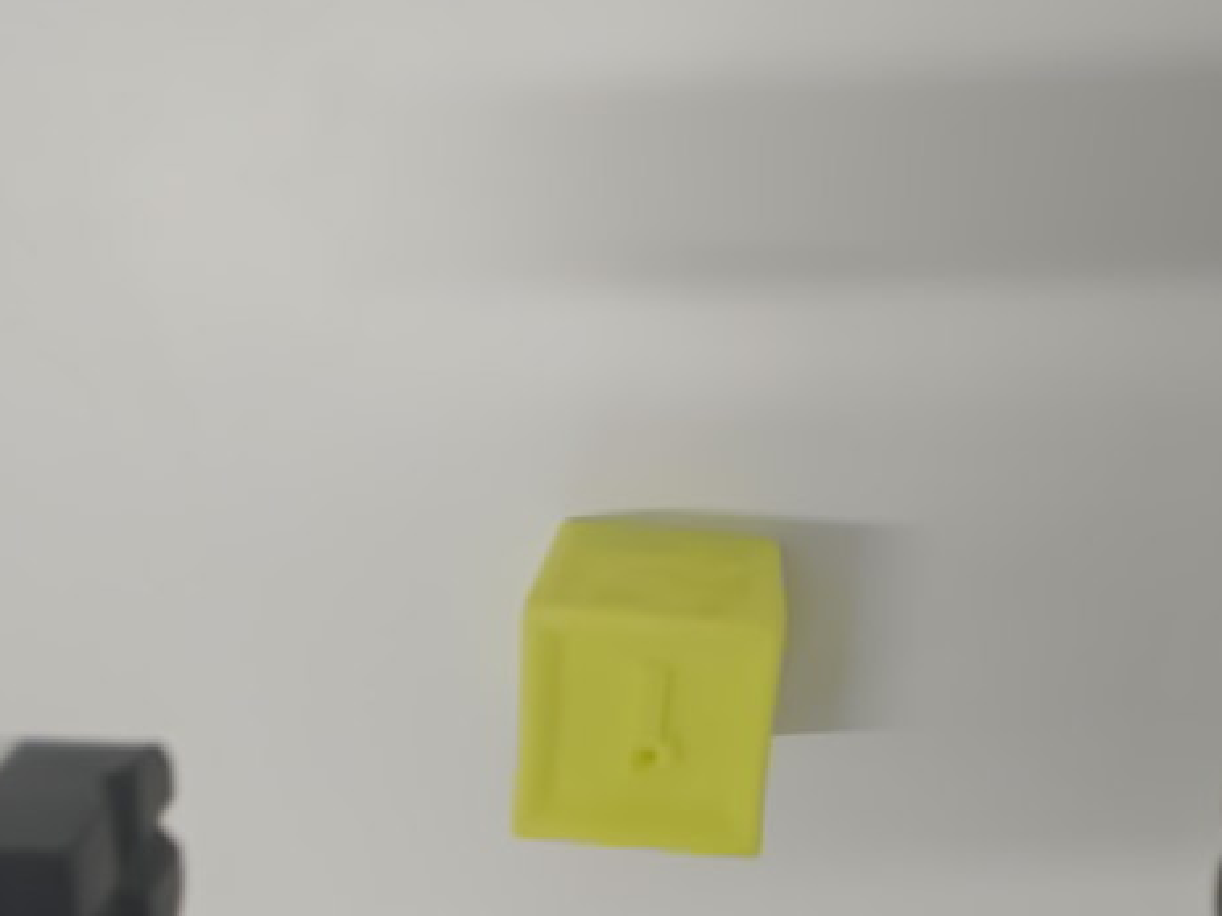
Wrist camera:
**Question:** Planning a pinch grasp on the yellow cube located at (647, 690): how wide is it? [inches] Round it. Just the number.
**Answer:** 2

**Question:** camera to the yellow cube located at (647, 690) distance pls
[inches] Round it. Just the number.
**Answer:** 11

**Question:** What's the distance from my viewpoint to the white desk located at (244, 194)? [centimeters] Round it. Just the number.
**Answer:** 30

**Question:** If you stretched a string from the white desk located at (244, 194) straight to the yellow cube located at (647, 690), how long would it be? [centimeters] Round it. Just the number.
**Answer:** 14

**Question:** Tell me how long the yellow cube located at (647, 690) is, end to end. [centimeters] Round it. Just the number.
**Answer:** 8

